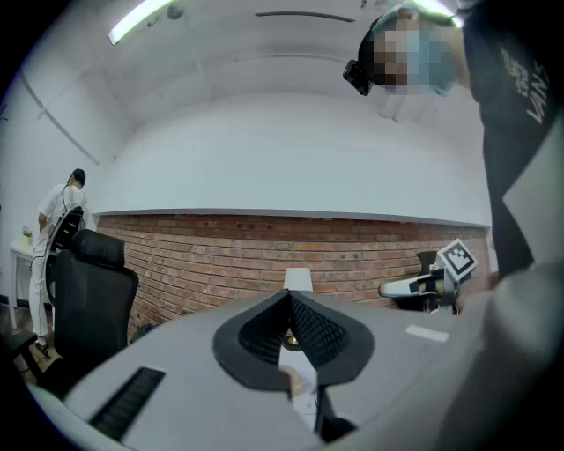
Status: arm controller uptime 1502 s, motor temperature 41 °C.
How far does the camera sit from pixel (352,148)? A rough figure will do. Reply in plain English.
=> In this image, the depth of pixel (352,148) is roughly 854 millimetres.
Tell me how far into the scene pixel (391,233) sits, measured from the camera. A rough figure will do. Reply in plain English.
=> The estimated depth of pixel (391,233) from the camera is 780 millimetres.
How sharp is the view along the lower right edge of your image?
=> It is blurry there, with a pale, out-of-focus shape filling that part of the view.
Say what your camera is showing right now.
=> A wide-angle view shows a dark two-jawed gripper over a pale tabletop, with a brick and white wall behind it and two people in the room.
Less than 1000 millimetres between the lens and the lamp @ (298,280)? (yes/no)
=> yes
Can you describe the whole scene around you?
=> My dark gripper jaws are in front of a light-coloured table in a room with a white ceiling and a wall that is brick below and white above. A person in a dark top and a light blue face mask is close by on the right, near a device with a black-and-white square marker. On the left, a person in white stands by a white table, behind a black office chair.
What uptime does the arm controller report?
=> The arm controller reports an uptime of 1502 s.
